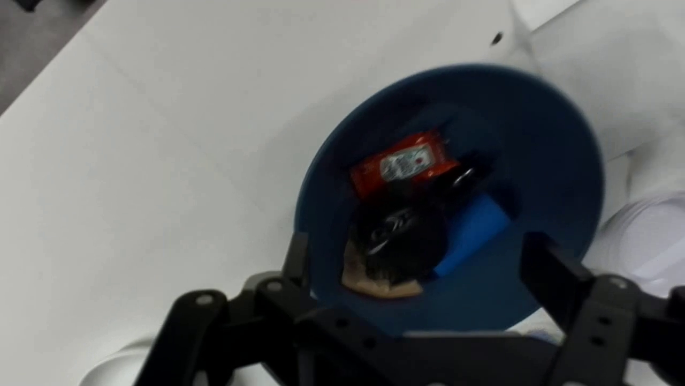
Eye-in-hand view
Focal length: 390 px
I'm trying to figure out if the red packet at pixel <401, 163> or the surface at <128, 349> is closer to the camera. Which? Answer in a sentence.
Measured from the camera, the closer of the red packet at pixel <401, 163> and the surface at <128, 349> is the red packet at pixel <401, 163>.
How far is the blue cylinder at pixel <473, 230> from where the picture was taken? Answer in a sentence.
Looking through the camera, the blue cylinder at pixel <473, 230> is about 258 mm away.
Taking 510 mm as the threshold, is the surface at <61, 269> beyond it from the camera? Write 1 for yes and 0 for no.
0
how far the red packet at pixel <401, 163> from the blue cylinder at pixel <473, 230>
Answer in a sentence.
The red packet at pixel <401, 163> and the blue cylinder at pixel <473, 230> are 66 mm apart.
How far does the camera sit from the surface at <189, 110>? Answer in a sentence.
From where the picture was taken, the surface at <189, 110> is about 244 mm away.
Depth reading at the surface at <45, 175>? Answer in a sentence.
The distance from the camera to the surface at <45, 175> is 253 mm.
